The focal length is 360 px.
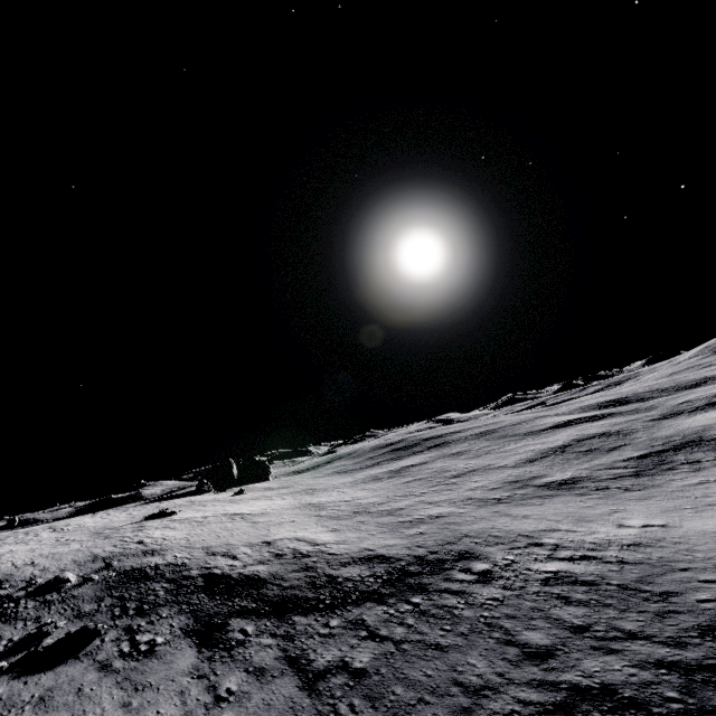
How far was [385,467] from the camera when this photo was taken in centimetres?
7694

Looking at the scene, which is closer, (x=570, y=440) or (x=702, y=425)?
(x=702, y=425)

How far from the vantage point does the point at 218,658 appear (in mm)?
16203

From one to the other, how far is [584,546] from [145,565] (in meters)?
29.3

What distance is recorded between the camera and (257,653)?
16.1 m

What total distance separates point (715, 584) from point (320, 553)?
70.3 ft

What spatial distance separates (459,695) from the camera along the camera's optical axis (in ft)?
37.9

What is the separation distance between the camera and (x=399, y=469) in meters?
67.3

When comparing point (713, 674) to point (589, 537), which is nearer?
point (713, 674)

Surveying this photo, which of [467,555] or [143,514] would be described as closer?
[467,555]

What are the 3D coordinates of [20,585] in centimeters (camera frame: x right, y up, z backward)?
(-2326, -1570, -2469)

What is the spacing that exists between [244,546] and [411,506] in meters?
15.6

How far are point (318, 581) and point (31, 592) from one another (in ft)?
63.4

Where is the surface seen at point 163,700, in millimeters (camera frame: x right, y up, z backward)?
(-7654, -13522, -14117)

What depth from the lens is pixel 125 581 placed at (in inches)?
964

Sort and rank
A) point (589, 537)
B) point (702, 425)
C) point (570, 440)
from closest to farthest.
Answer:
point (589, 537)
point (702, 425)
point (570, 440)

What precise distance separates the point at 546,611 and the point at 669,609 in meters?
4.07

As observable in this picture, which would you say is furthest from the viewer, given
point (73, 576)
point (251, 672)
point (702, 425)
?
point (702, 425)

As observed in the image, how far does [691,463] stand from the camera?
2756 cm

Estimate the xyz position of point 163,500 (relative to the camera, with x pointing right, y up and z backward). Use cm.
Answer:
(-3633, -2670, -6700)

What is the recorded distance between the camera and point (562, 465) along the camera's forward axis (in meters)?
37.1

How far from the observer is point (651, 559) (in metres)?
15.9

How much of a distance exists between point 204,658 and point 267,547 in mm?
12465
